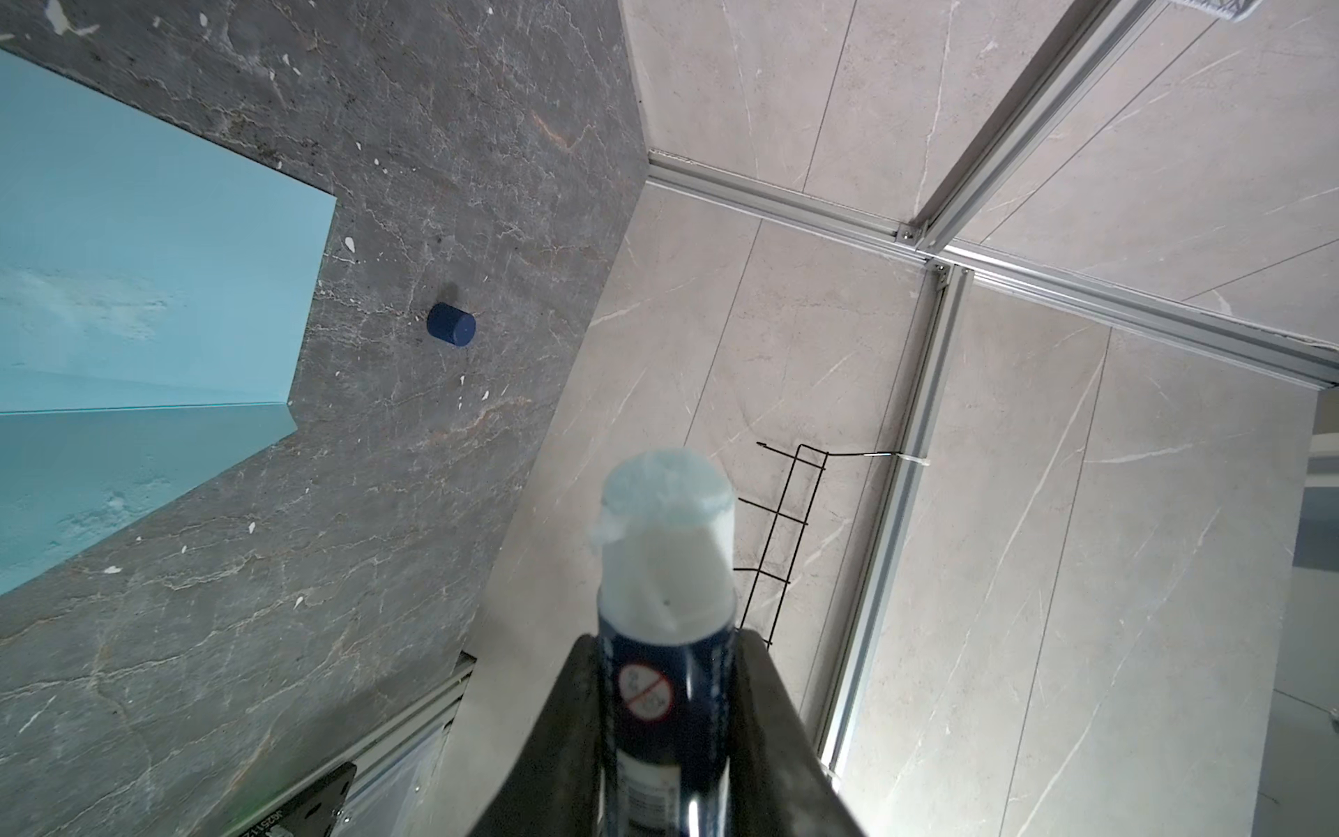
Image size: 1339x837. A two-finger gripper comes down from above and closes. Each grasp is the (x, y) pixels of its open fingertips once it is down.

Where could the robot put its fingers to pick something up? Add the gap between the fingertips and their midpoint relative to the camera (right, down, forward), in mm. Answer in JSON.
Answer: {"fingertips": [[434, 352], [454, 294]], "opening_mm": 45, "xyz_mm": [-173, -52, 360]}

